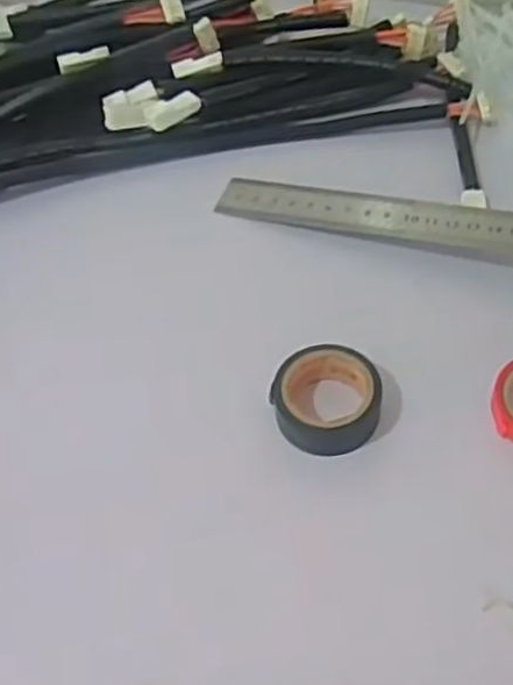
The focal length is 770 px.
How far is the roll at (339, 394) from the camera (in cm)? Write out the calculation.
Edge pixels: (269, 400), (382, 400)
Actual size ≈ 4.7 cm
Size in the image = 382 − 269 = 113 px
Depth = focal length × actual size / size in the image = 770 × 4.7 / 113 = 32.0 cm
